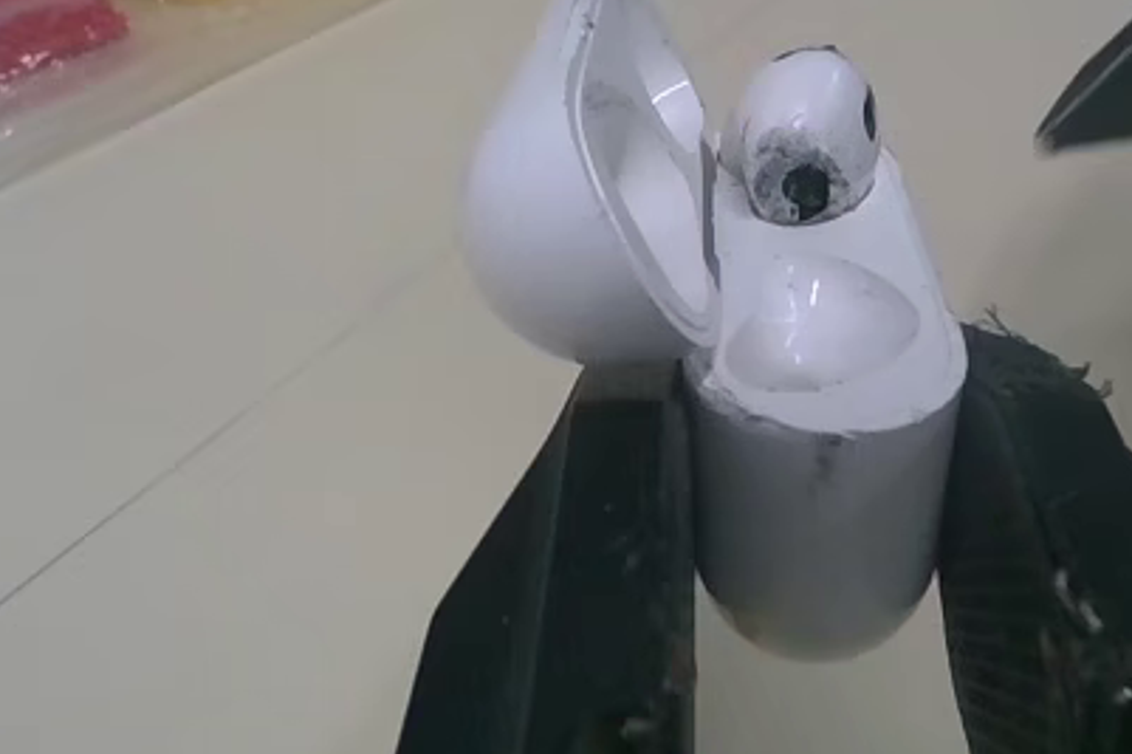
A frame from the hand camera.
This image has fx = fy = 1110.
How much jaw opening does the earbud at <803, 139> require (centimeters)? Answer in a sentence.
It measures about 1.3 cm.
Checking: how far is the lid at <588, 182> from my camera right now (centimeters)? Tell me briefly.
7.3 cm from the camera.
